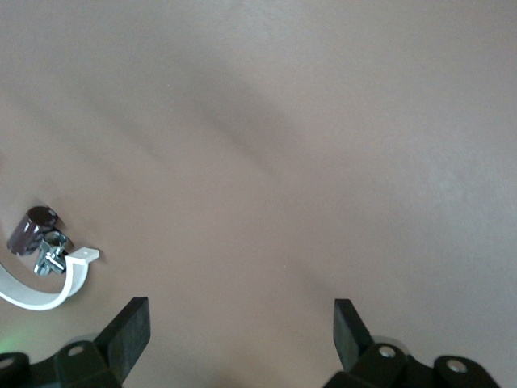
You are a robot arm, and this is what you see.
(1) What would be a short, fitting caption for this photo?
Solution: Gripper above a nearly bare surface
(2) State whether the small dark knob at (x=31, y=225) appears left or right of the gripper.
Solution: left
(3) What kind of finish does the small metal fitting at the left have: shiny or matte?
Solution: Shiny
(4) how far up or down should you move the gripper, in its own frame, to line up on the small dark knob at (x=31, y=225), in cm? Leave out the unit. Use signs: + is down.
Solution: -1.6
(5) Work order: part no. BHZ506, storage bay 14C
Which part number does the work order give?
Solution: BHZ506
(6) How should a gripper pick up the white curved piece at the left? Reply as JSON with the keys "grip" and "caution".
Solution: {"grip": "pinch the curved strip across its thickness", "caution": "avoid knocking the small parts beside it"}
